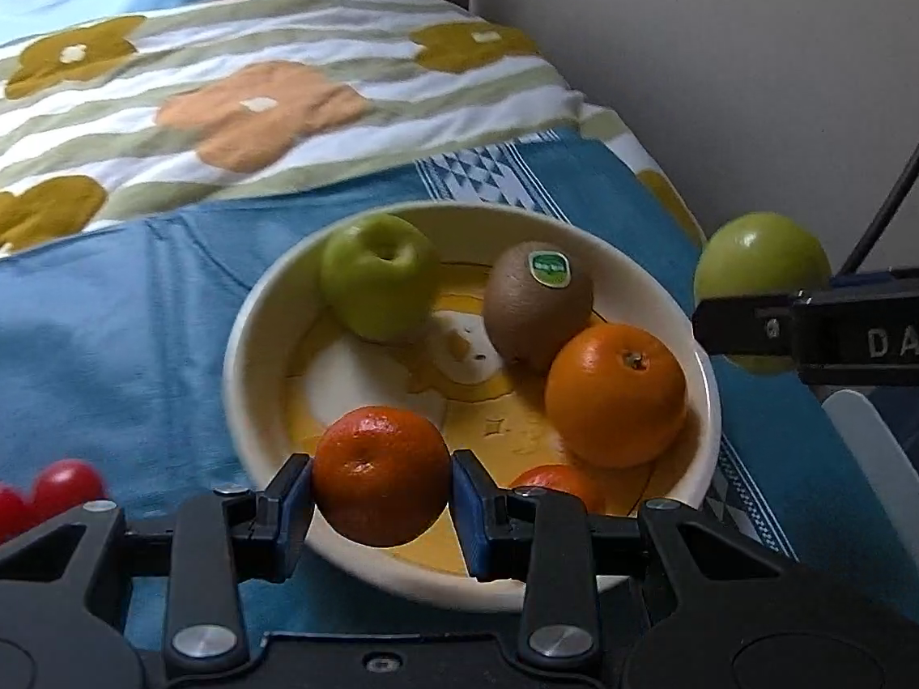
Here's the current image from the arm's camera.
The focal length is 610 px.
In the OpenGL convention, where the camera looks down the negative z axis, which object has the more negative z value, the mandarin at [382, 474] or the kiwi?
the kiwi
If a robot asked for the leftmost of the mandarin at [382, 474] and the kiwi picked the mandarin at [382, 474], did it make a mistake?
no
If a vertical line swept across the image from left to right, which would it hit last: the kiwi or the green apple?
the kiwi
